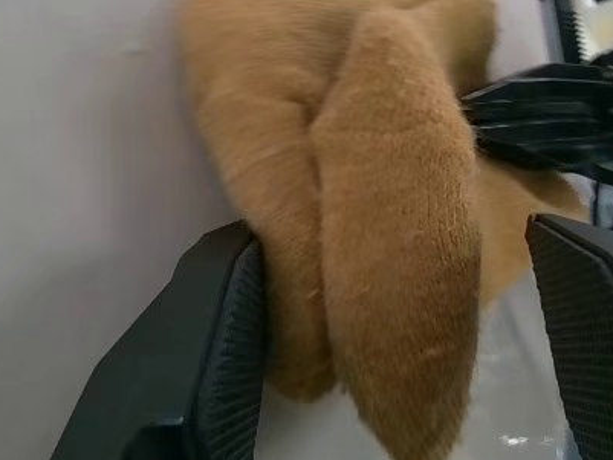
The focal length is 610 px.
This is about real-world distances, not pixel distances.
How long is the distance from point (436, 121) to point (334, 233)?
0.081ft

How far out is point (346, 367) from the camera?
0.085 meters

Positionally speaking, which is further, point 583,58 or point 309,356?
point 583,58

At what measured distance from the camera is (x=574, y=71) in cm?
19.4

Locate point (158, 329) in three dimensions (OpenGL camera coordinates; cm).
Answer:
(-1.8, -1.2, -7.5)

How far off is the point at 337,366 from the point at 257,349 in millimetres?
12

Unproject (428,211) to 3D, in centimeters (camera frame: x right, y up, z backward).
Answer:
(1.8, 0.3, -8.8)

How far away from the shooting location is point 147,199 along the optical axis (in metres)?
0.089

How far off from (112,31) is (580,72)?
0.531ft

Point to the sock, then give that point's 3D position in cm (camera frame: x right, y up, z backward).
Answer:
[385, 259], at (1.1, -0.4, -8.6)

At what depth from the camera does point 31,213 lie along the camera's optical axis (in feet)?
0.263

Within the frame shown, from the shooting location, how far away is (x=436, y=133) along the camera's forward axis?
0.305 ft

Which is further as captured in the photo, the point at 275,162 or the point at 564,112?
the point at 564,112

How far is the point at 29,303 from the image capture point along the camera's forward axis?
0.077 meters

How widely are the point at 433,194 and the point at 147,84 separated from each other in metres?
0.048

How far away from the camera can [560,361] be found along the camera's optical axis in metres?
0.087

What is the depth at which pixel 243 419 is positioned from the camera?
0.077 meters

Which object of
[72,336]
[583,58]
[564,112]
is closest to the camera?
[72,336]
